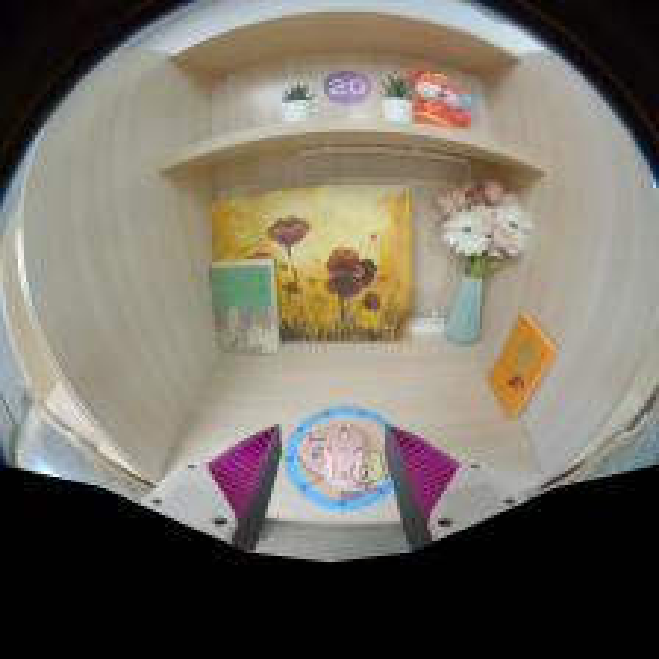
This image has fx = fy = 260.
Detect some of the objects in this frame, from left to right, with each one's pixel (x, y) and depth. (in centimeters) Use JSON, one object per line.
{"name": "green book", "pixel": [242, 289], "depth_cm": 61.0}
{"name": "yellow flower painting", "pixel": [339, 251], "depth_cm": 59.2}
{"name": "white power strip", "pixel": [416, 325], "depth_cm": 69.6}
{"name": "light blue vase", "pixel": [463, 319], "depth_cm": 58.3}
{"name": "pink and white flower bouquet", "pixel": [486, 225], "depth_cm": 42.2}
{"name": "orange book", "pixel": [516, 375], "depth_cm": 41.9}

